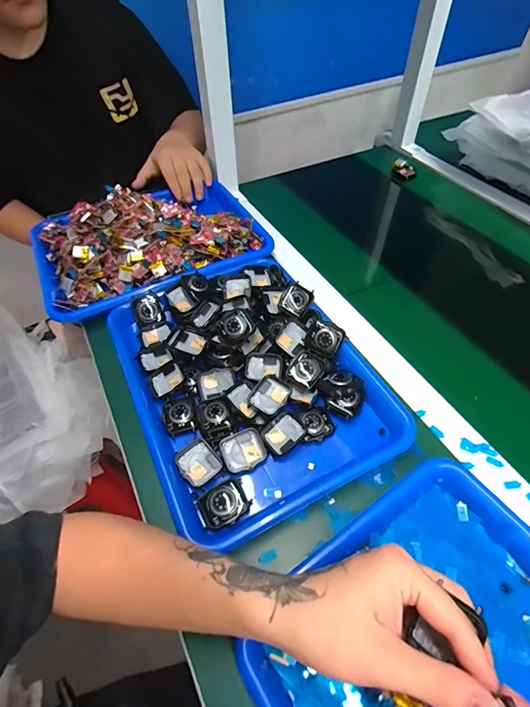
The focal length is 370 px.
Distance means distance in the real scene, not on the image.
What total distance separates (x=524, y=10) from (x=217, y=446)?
198.2 centimetres

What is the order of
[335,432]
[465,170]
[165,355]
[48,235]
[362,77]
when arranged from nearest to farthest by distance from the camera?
[335,432]
[165,355]
[48,235]
[465,170]
[362,77]

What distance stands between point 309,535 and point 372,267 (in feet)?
2.790

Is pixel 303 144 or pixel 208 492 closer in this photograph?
pixel 208 492

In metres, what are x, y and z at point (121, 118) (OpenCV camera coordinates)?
(-0.302, -0.496, 0.773)

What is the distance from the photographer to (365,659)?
0.656 feet

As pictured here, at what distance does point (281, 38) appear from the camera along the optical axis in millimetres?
1017

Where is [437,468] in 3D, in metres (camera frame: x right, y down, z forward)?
(0.159, 0.106, 0.337)

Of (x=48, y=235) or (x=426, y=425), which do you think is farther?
(x=48, y=235)

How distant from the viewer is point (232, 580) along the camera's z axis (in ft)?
0.792

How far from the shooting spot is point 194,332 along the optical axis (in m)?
0.458

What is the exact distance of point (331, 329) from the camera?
0.422 meters

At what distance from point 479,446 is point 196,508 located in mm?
295

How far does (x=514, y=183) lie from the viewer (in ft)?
2.196

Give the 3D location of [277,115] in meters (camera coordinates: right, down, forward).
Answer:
(0.040, -0.766, 1.179)

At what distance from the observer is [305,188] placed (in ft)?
2.828

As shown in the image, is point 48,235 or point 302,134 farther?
point 302,134

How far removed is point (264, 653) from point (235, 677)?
0.032 m

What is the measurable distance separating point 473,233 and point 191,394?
0.687 m

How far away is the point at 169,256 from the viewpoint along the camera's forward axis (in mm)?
521

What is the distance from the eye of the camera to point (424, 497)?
1.143 feet

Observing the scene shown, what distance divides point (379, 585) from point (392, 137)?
877 millimetres

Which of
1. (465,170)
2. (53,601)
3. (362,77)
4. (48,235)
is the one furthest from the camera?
(362,77)
